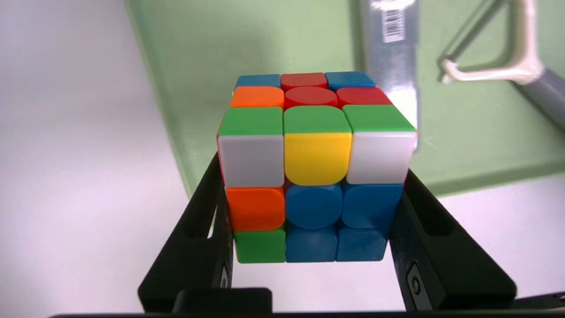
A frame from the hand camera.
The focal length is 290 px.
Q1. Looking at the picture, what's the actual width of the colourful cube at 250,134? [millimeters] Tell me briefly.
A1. The colourful cube at 250,134 is roughly 20 millimeters across.

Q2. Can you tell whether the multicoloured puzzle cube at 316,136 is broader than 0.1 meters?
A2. no

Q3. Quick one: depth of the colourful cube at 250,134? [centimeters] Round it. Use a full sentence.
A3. The distance from the camera to the colourful cube at 250,134 is 9 centimeters.

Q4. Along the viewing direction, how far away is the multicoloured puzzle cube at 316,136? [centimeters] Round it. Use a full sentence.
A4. Looking through the camera, the multicoloured puzzle cube at 316,136 is about 9 centimeters away.

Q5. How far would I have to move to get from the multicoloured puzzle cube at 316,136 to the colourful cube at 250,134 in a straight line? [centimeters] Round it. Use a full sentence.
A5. A straight line from the multicoloured puzzle cube at 316,136 to the colourful cube at 250,134 would be 2 centimeters long.

